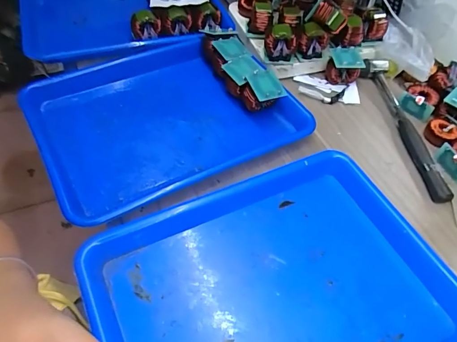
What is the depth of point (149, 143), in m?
0.462
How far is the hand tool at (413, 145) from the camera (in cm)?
51.0
